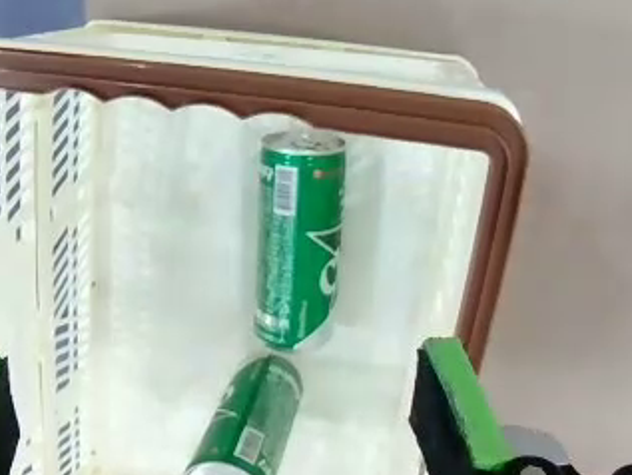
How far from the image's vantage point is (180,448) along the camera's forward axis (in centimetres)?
55.0

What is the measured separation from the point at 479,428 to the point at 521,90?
0.349 meters

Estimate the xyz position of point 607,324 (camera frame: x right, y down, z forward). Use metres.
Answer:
(0.201, 0.062, 0.472)

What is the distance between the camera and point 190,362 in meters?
0.522

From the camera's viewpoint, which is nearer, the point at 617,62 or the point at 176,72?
the point at 176,72

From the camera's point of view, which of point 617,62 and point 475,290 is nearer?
point 475,290

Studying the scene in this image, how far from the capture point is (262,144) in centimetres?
42.6

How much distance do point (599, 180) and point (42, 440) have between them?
0.402 metres

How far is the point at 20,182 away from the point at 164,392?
225 mm

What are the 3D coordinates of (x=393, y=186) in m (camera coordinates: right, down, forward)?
(0.049, -0.031, 0.456)

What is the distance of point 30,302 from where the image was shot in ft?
1.337

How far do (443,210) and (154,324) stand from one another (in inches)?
8.73

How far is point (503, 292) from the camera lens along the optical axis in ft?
1.554

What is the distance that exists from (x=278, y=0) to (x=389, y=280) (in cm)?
19.3

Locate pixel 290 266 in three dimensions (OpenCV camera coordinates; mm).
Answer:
(-15, 17, 430)

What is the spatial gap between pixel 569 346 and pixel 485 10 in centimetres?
23.2

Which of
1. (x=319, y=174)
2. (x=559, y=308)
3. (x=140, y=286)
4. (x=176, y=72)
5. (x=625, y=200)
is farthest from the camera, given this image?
(x=140, y=286)

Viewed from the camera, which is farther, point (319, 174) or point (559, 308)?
point (559, 308)

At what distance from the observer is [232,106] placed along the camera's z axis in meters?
0.247

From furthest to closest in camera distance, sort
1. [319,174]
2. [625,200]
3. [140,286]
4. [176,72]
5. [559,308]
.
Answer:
[140,286] → [559,308] → [625,200] → [319,174] → [176,72]

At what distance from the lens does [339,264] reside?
47.8 cm

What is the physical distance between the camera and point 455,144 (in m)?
0.240

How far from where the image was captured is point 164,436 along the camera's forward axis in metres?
0.549
